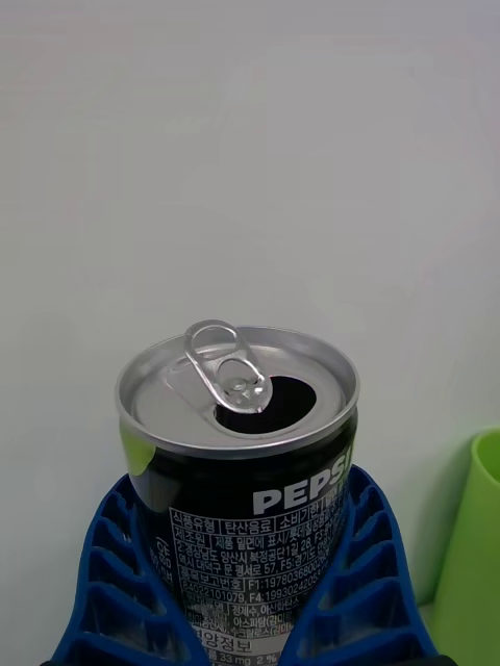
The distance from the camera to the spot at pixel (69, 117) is 213 mm.
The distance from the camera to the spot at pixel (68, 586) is 294 mm.
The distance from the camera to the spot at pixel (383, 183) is 280 mm.
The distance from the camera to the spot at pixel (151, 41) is 215 mm.
